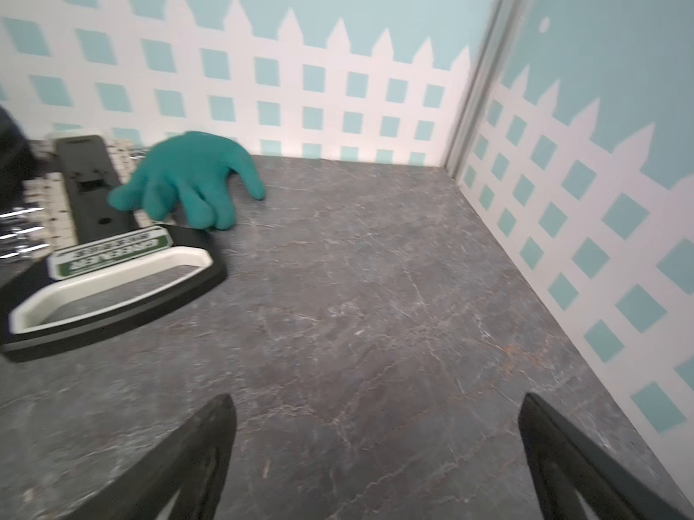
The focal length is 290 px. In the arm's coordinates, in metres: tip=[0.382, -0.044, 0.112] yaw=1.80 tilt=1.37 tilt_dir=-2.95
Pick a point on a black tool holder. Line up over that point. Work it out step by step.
Black tool holder: at (104, 288)
Where the gripper would land: (349, 507)
Gap right in the picture ≈ -0.188 m
Gap up in the picture ≈ 0.104 m
Picture right, in the arm's axes = (cos(yaw), sin(yaw)) = (cos(1.80), sin(1.80)) = (-0.227, 0.974)
Picture up, in the arm's axes = (-sin(yaw), cos(yaw)) = (-0.974, -0.227)
Move = gap right × picture right + gap up × picture up = -0.188 × (-0.227, 0.974) + 0.104 × (-0.974, -0.227) = (-0.059, -0.207) m
New position = tip + move = (0.382, -0.044) + (-0.059, -0.207) = (0.323, -0.251) m
Length of the move = √((-0.059)² + (-0.207)²) = 0.215 m
Already lined up (within 0.02 m)? 0.215 ≥ 0.02, so no
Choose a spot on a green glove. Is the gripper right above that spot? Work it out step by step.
Green glove: at (194, 180)
Where the gripper would land: (349, 507)
Gap right in the picture ≈ -0.186 m
Gap up in the picture ≈ 0.236 m
Picture right, in the arm's axes = (cos(yaw), sin(yaw)) = (cos(1.80), sin(1.80)) = (-0.227, 0.974)
Picture up, in the arm's axes = (-sin(yaw), cos(yaw)) = (-0.974, -0.227)
Move = gap right × picture right + gap up × picture up = -0.186 × (-0.227, 0.974) + 0.236 × (-0.974, -0.227) = (-0.188, -0.235) m
New position = tip + move = (0.382, -0.044) + (-0.188, -0.235) = (0.194, -0.279) m
Length of the move = √((-0.188)² + (-0.235)²) = 0.301 m
Lined up (within 0.02 m)? 0.301 ≥ 0.02, so no
